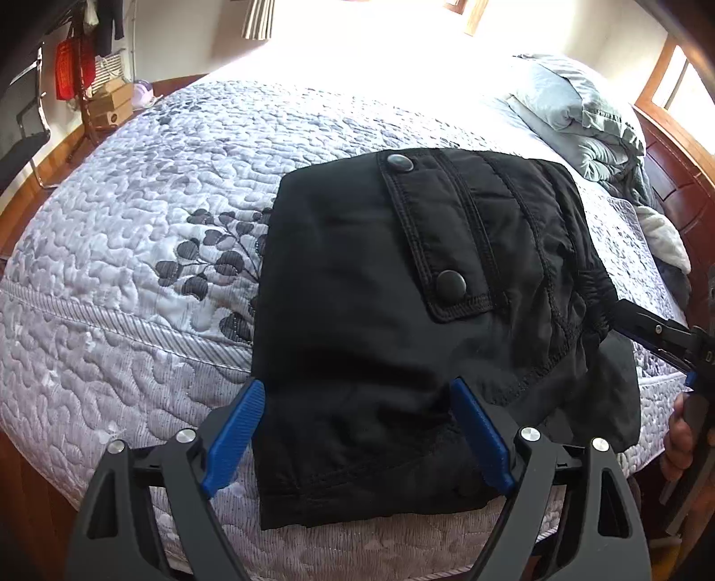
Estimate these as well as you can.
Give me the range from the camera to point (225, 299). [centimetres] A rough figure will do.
Approx. 17 centimetres
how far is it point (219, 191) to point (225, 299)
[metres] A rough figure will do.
Approx. 0.12 metres
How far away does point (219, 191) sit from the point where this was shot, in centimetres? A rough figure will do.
Approx. 22 centimetres
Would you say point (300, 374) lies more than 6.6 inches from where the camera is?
No
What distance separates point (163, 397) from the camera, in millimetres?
Approx. 133 millimetres
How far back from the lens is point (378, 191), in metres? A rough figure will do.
Approx. 0.15 metres
